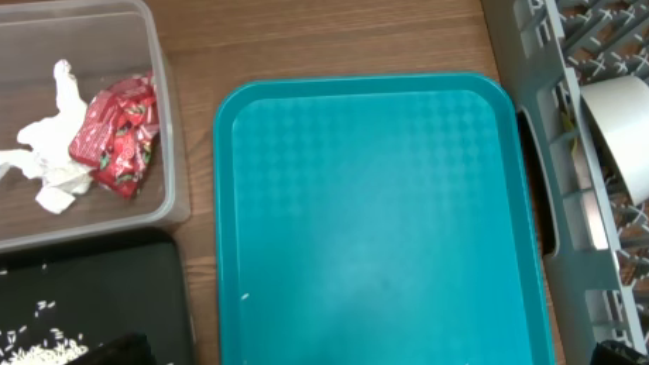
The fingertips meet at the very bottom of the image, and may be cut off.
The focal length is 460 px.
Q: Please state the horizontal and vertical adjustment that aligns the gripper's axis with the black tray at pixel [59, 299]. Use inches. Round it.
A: left: 11 inches, then down: 7 inches
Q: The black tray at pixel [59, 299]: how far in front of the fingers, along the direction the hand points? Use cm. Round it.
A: 25 centimeters
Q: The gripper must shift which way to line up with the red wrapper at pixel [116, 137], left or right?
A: left
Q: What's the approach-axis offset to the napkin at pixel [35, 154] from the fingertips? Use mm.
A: 295 millimeters
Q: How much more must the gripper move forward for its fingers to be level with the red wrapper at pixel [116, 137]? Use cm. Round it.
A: 29 centimeters
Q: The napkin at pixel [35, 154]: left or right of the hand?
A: left
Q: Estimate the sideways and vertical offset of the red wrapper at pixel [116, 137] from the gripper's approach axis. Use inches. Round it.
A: left: 8 inches, then down: 2 inches
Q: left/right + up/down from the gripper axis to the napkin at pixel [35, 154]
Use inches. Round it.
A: left: 11 inches, then down: 3 inches
